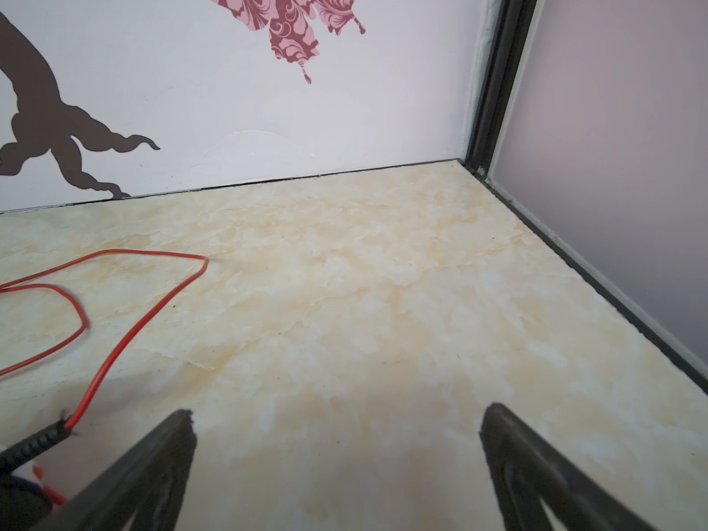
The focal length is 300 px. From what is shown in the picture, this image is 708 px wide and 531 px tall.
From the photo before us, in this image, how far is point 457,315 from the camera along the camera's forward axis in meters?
0.248

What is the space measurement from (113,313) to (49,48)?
0.327 metres

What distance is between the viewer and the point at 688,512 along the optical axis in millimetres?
163

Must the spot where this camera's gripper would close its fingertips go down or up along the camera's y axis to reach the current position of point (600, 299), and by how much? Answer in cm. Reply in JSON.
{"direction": "up", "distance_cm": 2.1}

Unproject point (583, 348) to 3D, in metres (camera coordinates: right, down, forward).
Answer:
(0.164, 0.055, 0.227)

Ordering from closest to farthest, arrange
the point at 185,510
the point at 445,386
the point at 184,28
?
1. the point at 185,510
2. the point at 445,386
3. the point at 184,28

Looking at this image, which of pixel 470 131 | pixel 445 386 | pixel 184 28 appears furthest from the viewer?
pixel 470 131

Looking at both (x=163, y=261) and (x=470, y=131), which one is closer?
(x=163, y=261)

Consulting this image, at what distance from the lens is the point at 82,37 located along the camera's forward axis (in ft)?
1.054

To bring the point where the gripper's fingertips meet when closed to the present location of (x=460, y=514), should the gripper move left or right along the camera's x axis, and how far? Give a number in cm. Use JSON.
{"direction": "right", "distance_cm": 6.0}

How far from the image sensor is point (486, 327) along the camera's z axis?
240 mm

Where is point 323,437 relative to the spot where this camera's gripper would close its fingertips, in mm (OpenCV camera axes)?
(-12, 51, 87)

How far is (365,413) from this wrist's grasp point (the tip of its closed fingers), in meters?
0.107

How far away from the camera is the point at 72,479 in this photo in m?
0.166

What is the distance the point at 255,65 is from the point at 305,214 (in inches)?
8.04

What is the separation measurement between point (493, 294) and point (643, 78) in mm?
223

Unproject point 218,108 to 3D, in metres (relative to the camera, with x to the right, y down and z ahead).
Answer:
(-0.189, -0.205, 0.395)

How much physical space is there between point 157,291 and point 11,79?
338mm

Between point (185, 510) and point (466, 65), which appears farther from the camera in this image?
point (466, 65)

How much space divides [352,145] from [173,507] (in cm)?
44.8

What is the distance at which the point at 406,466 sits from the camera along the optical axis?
174 millimetres

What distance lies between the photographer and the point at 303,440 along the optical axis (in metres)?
0.182

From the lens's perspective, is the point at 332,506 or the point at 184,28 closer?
the point at 332,506

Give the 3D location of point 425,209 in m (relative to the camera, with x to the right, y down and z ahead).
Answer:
(0.084, -0.064, 0.361)

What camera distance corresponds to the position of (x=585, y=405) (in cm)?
19.9

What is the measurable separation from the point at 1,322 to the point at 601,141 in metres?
0.584

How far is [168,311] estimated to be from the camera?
25.1 centimetres
